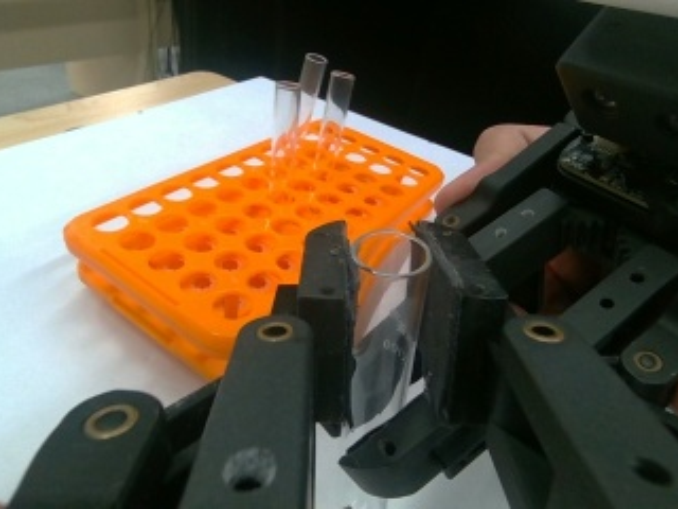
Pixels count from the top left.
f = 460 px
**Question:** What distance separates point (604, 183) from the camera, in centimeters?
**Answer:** About 12.0 centimeters.

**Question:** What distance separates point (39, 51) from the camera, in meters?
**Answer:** About 1.429 meters.

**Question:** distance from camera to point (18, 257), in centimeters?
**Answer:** About 27.9 centimeters.

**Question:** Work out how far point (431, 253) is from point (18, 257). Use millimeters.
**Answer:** About 285 millimeters.

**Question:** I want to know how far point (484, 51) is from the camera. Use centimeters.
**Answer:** About 100.3 centimeters.

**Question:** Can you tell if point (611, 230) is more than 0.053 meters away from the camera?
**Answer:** Yes.

